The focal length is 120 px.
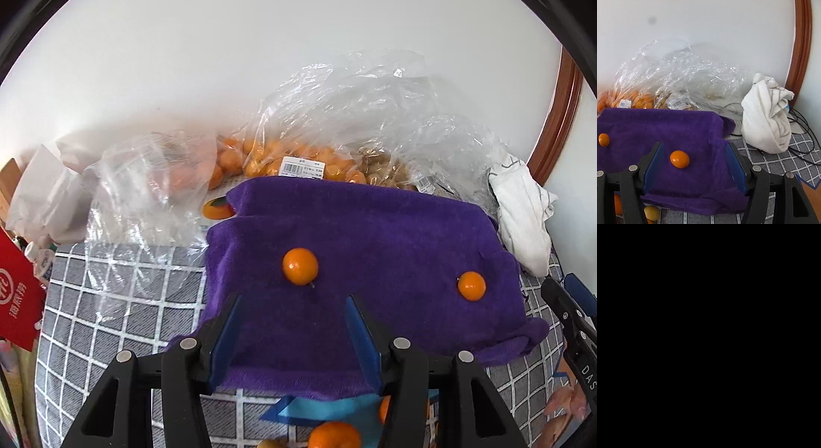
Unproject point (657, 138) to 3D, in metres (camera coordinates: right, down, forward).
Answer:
(-0.117, 0.061, 0.253)

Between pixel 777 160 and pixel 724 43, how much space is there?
1.210 feet

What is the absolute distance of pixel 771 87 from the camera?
0.301 metres

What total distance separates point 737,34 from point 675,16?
20.4cm

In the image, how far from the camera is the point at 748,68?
1.344ft

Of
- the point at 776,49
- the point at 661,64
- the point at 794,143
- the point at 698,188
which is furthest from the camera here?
the point at 776,49

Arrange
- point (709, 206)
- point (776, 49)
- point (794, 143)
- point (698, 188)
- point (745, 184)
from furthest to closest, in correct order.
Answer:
point (776, 49) > point (794, 143) > point (698, 188) > point (709, 206) > point (745, 184)

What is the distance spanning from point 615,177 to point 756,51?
47.8cm

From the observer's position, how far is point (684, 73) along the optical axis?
0.340 metres

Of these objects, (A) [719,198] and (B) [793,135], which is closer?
(A) [719,198]

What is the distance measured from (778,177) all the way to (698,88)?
1.034ft

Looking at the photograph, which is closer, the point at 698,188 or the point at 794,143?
the point at 698,188

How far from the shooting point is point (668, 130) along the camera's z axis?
275 millimetres

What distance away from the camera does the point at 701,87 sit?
0.351 meters

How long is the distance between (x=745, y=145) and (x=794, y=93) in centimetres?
38.7

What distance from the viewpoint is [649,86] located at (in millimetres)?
346

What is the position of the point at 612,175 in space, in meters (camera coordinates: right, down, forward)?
(-0.067, 0.046, 0.056)

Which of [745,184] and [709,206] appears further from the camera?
[709,206]

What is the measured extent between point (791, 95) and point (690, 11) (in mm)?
371

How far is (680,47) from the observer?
13.14 inches

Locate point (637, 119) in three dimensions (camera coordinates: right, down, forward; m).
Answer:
(-0.187, 0.019, 0.278)

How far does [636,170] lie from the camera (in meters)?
0.062

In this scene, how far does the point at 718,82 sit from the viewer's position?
347 mm
